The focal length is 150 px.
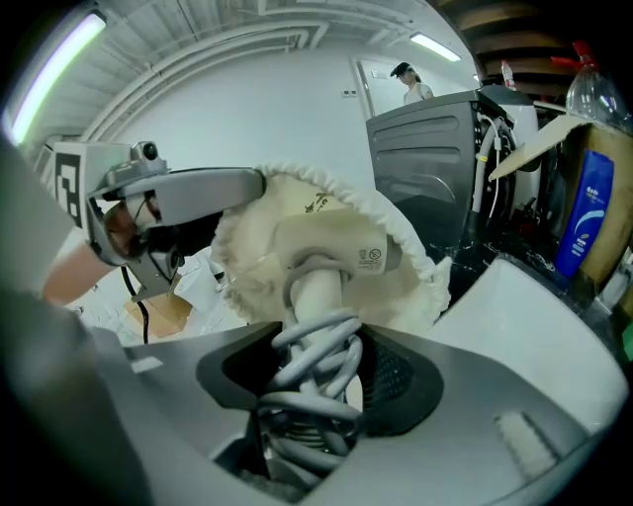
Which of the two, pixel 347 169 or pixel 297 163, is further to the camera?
pixel 347 169

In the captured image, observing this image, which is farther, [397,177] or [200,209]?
[397,177]

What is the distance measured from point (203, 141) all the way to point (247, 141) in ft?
1.83

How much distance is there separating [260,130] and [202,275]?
6.176ft

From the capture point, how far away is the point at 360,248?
11.0 cm

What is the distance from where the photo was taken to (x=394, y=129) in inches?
18.08

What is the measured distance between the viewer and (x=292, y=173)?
0.10 metres

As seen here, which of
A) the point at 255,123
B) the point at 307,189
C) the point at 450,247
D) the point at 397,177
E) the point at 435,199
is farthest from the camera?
the point at 255,123

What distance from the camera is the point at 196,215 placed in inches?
3.02

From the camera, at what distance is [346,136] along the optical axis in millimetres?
1638

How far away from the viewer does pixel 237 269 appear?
0.426ft

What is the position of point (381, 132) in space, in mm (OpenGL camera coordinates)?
(273, 512, -525)

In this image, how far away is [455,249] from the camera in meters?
0.18

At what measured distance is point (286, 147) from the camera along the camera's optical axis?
1.56 meters

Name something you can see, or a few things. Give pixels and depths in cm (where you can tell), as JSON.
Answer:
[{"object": "cloth bag", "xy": [242, 268], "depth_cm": 13.1}, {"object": "cord", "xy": [316, 341]}, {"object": "hair dryer", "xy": [331, 252], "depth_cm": 11.0}]

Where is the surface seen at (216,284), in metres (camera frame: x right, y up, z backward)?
(-1.402, -0.468, -1.781)

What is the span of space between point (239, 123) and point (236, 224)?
6.711ft

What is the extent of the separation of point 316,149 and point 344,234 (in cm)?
196.9
